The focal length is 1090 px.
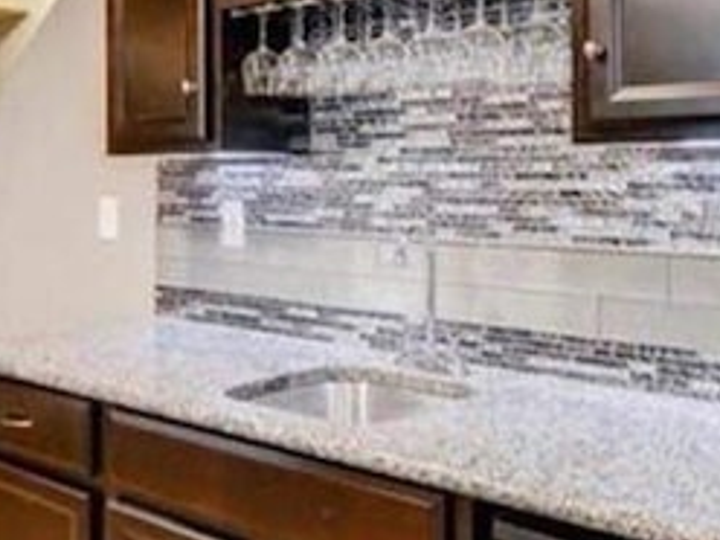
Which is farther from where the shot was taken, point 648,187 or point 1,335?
point 1,335

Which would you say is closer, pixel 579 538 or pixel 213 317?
pixel 579 538

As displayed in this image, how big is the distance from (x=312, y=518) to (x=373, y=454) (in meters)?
0.18

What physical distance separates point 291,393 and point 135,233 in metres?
0.95

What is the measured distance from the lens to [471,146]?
7.59ft

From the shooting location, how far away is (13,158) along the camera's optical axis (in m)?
3.36

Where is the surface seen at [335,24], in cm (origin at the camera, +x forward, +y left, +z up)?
(238, 6, 54)

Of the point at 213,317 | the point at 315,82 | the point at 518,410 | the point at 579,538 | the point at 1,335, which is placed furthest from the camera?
the point at 1,335

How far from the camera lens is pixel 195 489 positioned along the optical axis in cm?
192

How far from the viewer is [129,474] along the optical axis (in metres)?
2.03

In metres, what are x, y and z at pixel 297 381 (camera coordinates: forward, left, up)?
(2.28, 0.13, -0.23)

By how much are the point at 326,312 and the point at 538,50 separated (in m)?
0.81

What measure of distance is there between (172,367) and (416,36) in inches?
32.9

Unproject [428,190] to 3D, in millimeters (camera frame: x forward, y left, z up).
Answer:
(2383, -139, 175)

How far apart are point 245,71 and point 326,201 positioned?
0.37m

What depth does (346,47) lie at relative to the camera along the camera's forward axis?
7.59 ft

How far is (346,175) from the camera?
252cm

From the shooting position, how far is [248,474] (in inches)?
72.3

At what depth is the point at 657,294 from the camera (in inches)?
81.5

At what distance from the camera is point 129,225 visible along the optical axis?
301cm

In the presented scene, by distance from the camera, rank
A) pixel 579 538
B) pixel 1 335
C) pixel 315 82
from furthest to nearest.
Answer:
pixel 1 335 → pixel 315 82 → pixel 579 538

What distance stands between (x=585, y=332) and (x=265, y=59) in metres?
0.88

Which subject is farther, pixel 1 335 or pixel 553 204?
pixel 1 335
